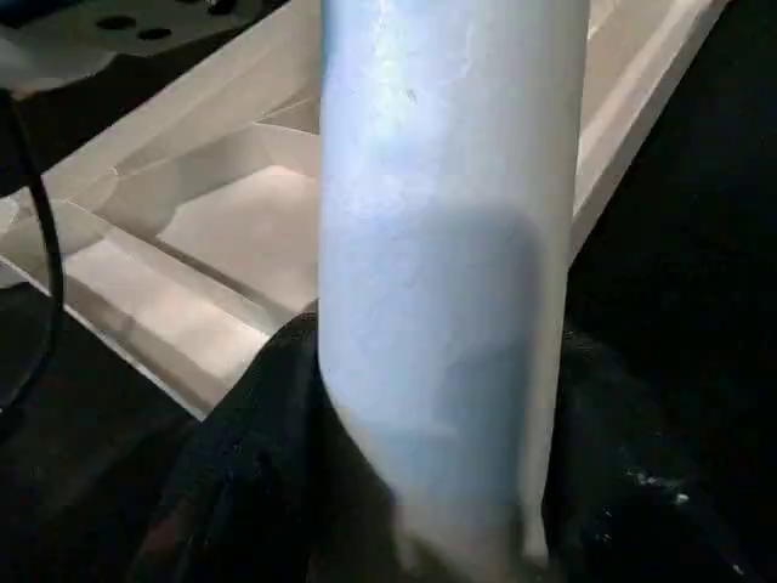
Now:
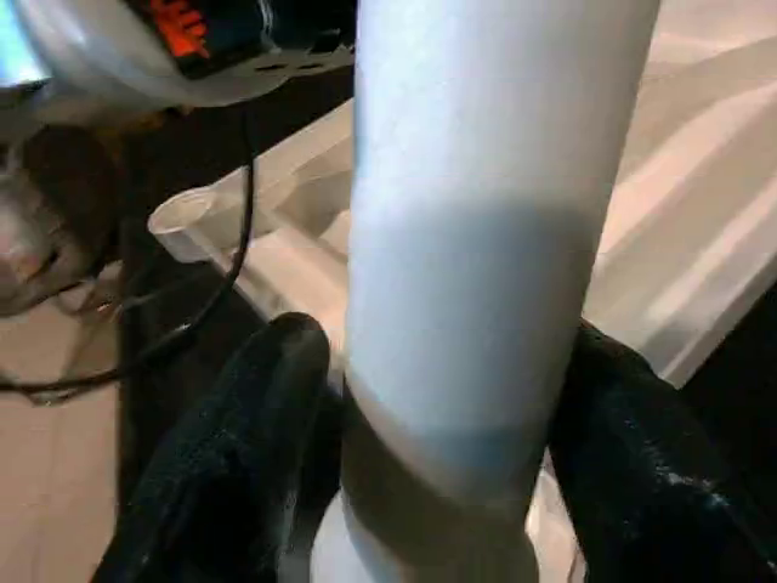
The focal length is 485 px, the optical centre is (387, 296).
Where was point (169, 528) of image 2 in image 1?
on the gripper
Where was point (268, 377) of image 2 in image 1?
on the gripper
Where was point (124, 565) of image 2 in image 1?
on the gripper
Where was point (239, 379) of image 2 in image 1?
on the gripper
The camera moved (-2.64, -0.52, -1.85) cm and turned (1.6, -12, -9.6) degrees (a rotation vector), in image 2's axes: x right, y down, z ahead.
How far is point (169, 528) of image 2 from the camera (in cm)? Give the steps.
In image 1: it moves with the camera, so can't triangulate
Depth by eye ≈ 5.6 cm
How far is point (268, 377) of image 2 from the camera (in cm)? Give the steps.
In image 1: it moves with the camera, so can't triangulate
Depth by eye ≈ 7.7 cm
